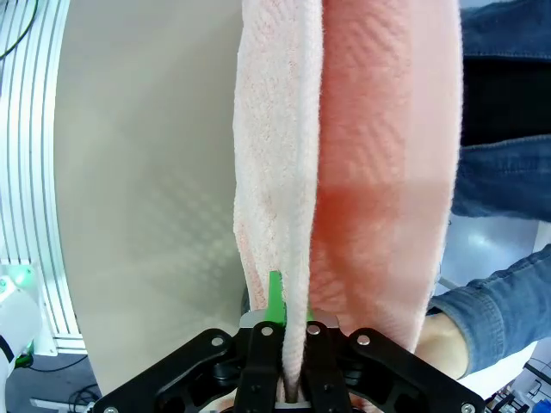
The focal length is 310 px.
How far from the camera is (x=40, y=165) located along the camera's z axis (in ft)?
1.62

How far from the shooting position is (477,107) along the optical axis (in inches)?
14.96

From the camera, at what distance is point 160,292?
484 millimetres

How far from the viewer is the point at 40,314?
535 millimetres

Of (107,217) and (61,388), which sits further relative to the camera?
(61,388)

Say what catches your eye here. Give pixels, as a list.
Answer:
- towel [335, 173]

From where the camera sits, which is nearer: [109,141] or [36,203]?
[109,141]

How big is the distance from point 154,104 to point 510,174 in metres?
0.53

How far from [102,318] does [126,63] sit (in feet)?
1.38

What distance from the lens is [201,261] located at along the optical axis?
1.626 ft

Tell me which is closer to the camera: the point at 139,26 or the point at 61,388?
the point at 139,26

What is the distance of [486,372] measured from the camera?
983 millimetres

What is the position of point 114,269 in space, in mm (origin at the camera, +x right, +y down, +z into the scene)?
(-263, 93, 452)

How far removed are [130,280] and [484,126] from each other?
0.60m

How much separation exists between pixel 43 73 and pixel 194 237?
46.5 cm

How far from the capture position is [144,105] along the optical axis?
41.5 centimetres

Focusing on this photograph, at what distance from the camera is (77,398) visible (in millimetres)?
1345

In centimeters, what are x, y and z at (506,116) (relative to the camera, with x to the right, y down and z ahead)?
(32.5, -13.5, 33.9)
